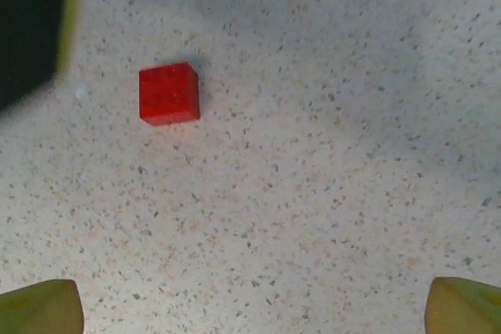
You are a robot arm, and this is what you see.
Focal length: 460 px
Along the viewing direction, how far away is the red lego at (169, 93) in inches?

10.5 inches

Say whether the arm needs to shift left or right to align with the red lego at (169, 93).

Left

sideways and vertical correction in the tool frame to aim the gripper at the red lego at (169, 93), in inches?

1.8 inches left; 1.0 inches down

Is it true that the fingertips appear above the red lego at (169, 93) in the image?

No

